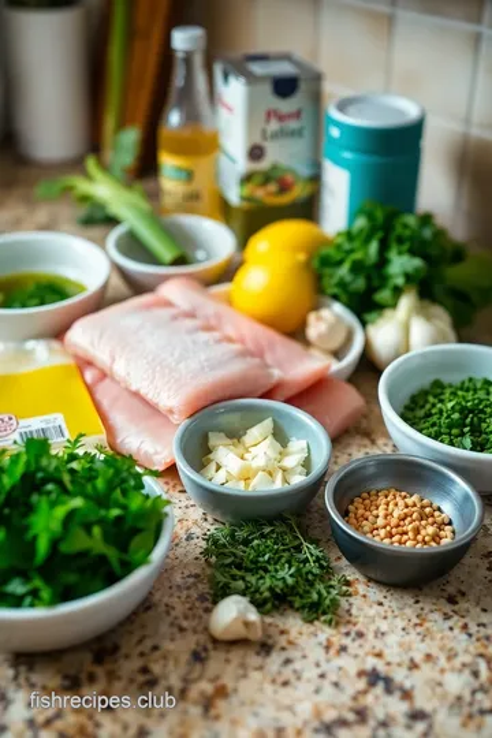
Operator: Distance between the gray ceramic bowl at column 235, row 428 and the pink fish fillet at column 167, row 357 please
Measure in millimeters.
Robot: 79 millimeters.
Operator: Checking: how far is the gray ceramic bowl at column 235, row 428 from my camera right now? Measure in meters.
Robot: 1.005 meters.
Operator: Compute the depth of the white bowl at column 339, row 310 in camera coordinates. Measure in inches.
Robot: 44.8 inches.
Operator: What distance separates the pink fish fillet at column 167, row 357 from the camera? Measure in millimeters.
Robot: 1037 millimeters.
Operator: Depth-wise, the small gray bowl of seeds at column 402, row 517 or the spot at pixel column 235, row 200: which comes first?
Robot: The small gray bowl of seeds at column 402, row 517.
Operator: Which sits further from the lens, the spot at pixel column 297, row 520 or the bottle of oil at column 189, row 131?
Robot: The bottle of oil at column 189, row 131.
